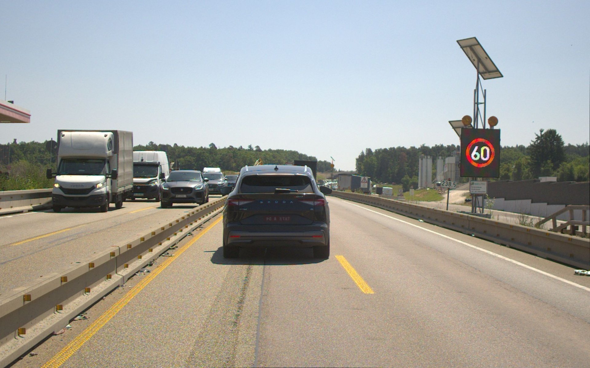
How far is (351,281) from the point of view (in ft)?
46.5

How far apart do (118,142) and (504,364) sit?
33.4 meters

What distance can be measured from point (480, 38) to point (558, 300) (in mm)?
24669

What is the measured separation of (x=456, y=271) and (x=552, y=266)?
258 cm

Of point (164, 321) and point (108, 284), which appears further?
point (108, 284)

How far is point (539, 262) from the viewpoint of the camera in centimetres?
1841

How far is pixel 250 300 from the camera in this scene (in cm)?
1209

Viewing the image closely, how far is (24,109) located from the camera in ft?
209

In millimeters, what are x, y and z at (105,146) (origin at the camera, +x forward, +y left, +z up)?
(40313, 7180, 1288)

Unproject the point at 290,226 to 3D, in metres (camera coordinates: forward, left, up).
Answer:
(16.54, 0.04, -0.72)

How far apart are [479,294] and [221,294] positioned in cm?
317

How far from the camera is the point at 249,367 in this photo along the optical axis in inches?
317

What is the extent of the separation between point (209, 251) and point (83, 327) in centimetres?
953

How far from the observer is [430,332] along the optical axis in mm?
9826

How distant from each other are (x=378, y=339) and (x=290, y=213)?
288 inches

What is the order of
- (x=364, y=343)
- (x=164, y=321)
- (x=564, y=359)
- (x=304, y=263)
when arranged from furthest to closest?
1. (x=304, y=263)
2. (x=164, y=321)
3. (x=364, y=343)
4. (x=564, y=359)

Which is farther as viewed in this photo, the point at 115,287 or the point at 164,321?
the point at 115,287

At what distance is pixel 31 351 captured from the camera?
8.39 meters

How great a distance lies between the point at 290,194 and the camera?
1674cm

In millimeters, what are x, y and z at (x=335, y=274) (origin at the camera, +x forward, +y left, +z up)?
(15150, -609, -1350)

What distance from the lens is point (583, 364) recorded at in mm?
8234

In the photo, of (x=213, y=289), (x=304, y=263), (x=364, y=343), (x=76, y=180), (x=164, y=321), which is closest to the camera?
(x=364, y=343)

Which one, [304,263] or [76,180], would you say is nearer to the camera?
[304,263]
